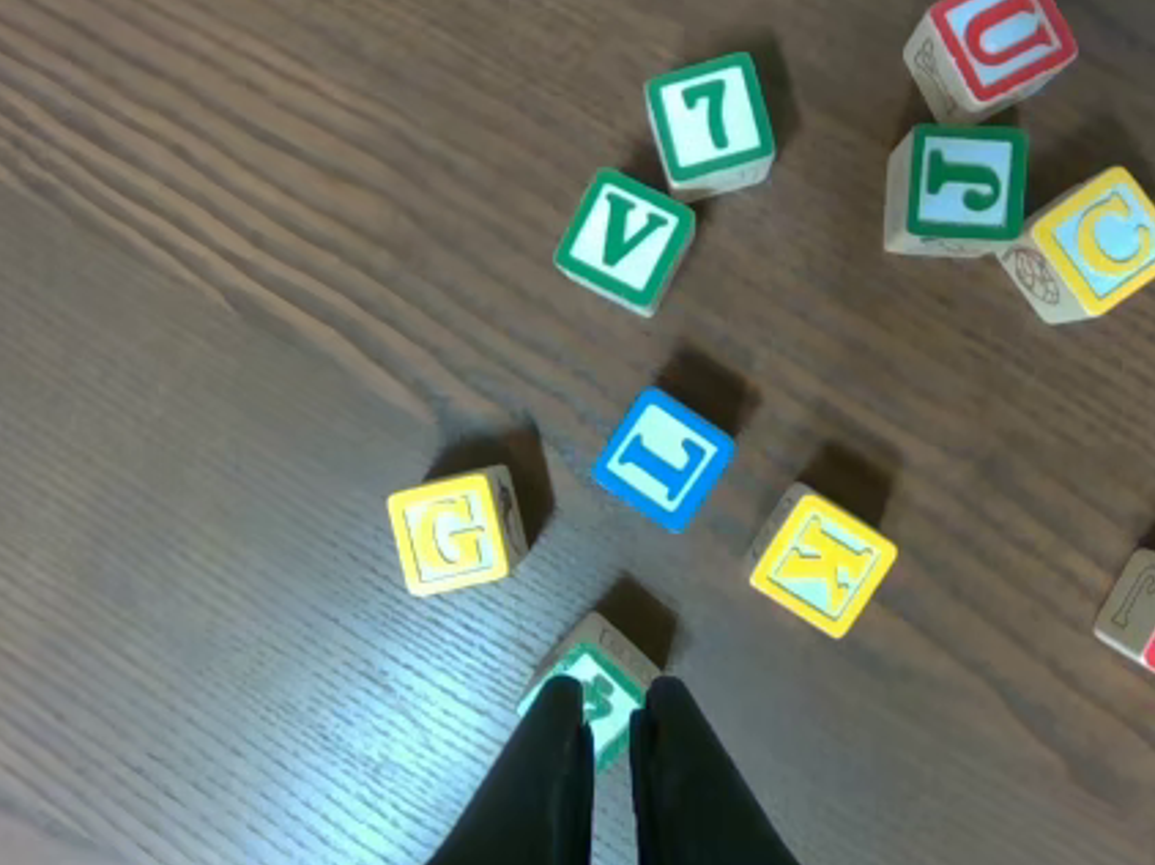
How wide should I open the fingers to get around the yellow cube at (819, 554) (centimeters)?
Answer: ~3.4 centimeters
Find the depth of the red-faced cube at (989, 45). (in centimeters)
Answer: ~23.4 centimeters
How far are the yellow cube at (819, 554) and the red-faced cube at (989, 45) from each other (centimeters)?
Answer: ~14.3 centimeters
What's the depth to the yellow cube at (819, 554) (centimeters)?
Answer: ~24.2 centimeters
